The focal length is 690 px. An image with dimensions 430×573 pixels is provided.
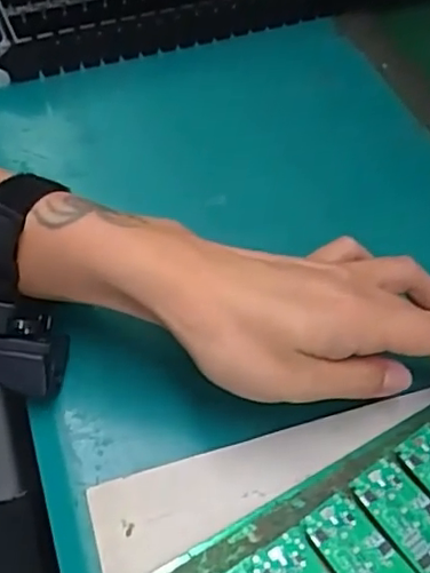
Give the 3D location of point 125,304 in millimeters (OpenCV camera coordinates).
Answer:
(-40, 8, 311)

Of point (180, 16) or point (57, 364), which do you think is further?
point (180, 16)

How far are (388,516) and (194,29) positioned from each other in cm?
37.9

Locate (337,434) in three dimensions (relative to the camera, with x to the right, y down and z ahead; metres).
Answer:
(0.060, 0.072, 0.337)

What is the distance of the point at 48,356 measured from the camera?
1.060ft

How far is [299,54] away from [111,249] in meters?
0.311

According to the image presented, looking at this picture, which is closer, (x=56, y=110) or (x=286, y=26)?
(x=56, y=110)

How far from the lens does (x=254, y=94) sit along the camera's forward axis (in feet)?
1.681

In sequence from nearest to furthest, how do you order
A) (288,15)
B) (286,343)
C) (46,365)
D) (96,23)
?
(286,343) → (46,365) → (96,23) → (288,15)

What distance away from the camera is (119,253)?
30.4cm

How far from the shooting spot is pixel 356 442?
13.21 inches

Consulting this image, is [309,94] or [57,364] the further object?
[309,94]

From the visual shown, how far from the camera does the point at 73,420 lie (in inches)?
13.35

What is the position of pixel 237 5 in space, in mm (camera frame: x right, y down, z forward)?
(17, -218, 529)

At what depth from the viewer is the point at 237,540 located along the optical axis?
0.303 meters

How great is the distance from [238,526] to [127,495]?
0.051 metres

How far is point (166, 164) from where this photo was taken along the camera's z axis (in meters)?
0.498

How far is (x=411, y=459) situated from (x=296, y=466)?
0.174 ft

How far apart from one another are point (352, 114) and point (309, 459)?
28.7cm

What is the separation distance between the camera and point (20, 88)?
0.501 metres

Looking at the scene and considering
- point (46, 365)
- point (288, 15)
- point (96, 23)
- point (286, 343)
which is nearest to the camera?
point (286, 343)

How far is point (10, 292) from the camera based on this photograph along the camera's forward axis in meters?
0.317

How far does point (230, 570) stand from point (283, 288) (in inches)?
4.74
